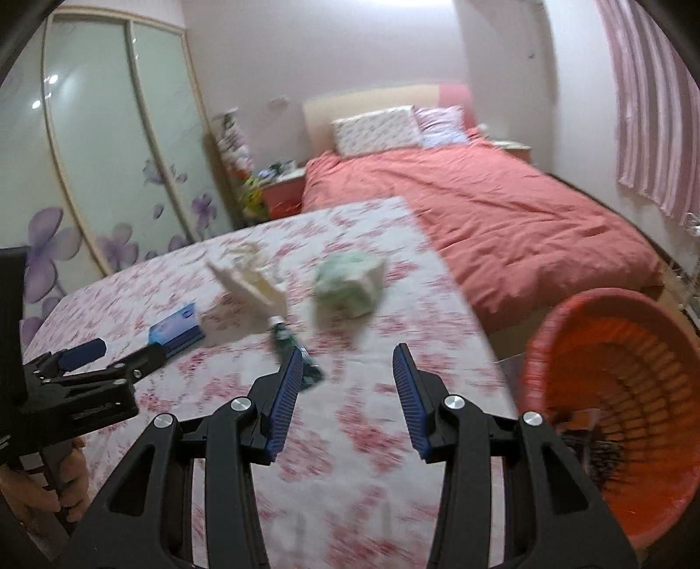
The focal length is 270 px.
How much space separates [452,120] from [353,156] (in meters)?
0.907

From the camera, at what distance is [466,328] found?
0.678 ft

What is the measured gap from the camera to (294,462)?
0.480 ft

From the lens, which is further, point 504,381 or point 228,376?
point 228,376

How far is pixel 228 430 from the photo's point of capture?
6.2 cm

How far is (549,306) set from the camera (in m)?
0.567

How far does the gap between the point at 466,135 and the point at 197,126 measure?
7.376ft

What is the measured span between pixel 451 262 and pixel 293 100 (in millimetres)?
2015

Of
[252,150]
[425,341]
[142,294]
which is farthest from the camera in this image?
[252,150]

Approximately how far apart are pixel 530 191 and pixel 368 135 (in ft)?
4.242

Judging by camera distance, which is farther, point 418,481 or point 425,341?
point 425,341

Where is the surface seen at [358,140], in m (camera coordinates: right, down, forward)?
(0.069, -1.094, 1.830)

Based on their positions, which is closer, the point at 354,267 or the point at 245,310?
the point at 354,267

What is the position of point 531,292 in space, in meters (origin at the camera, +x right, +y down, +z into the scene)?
(0.450, 0.017, 0.557)

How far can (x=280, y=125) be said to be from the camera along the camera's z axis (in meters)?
1.947

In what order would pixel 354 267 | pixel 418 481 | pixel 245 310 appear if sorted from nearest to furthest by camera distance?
pixel 418 481 → pixel 354 267 → pixel 245 310

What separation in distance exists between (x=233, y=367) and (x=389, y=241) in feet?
0.766

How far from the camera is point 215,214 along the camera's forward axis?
1.957m

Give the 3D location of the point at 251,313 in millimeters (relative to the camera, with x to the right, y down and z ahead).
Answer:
(-106, 30, 277)

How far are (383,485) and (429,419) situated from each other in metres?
0.095

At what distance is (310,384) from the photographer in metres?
0.196

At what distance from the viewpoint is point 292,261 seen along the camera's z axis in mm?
347

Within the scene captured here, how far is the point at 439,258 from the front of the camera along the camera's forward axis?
29.0 centimetres
